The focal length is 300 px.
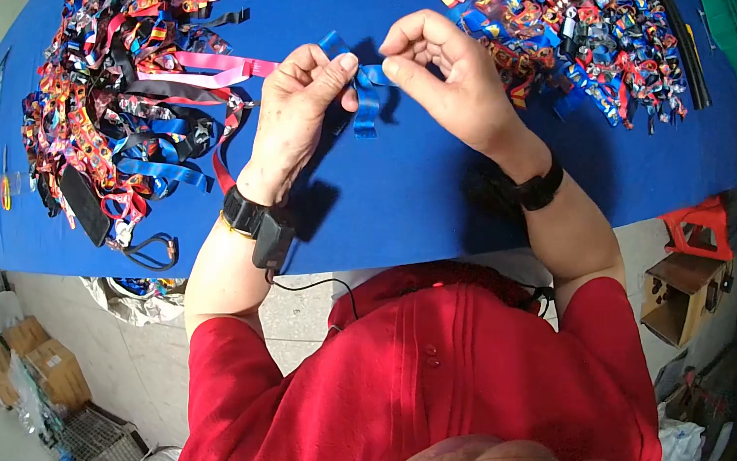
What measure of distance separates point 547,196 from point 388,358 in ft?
0.673

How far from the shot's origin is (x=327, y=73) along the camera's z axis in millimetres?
234

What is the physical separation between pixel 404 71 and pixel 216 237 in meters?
0.245

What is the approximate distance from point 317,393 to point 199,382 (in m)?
0.129

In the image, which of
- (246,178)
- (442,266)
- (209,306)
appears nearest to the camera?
(246,178)

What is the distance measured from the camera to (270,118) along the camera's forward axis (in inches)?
9.27

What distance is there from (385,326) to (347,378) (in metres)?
0.064

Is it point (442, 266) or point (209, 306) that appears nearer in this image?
point (209, 306)

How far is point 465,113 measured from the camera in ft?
0.655

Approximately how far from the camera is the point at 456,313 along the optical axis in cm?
28.2

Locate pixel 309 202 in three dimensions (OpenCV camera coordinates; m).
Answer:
(-0.068, -0.032, 0.344)

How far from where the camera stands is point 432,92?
199 millimetres

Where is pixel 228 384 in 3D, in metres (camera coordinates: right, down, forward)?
(-0.128, 0.150, 0.239)

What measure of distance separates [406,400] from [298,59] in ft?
0.997

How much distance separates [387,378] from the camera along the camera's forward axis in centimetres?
23.1

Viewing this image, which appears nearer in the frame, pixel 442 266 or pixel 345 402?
pixel 345 402

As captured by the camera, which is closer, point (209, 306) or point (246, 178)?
point (246, 178)

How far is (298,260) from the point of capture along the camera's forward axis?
361 millimetres

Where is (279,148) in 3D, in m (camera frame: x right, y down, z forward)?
(-0.076, -0.069, 0.242)

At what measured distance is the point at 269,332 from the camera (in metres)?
1.242

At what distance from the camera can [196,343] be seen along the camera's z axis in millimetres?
292

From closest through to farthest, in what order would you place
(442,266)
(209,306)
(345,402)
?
(345,402) → (209,306) → (442,266)

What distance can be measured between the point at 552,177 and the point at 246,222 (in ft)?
0.972
